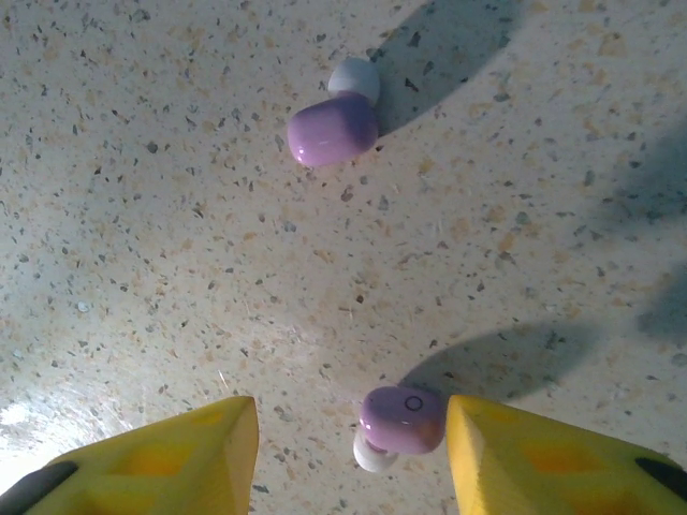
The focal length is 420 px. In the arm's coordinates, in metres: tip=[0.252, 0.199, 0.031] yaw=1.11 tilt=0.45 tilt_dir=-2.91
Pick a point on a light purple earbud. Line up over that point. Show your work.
Light purple earbud: pixel (333, 131)
Where the gripper would land: (367, 392)
Offset right in the image ≈ -0.006 m
Offset up in the image ≈ 0.063 m
Image right, in the arm's axes = (cos(yaw), sin(yaw)) = (cos(1.11), sin(1.11)) = (0.445, 0.896)
Image up, in the arm's axes = (-sin(yaw), cos(yaw)) = (-0.896, 0.445)
Move = offset right * image right + offset up * image up = -0.006 * (0.445, 0.896) + 0.063 * (-0.896, 0.445) = (-0.059, 0.023) m
Target = tip + move = (0.252, 0.199) + (-0.059, 0.023) = (0.193, 0.222) m
Length of the move = sqrt((-0.059)^2 + 0.023^2) = 0.063 m
Lined up to begin with (within 0.02 m)? 0.063 >= 0.02, so no
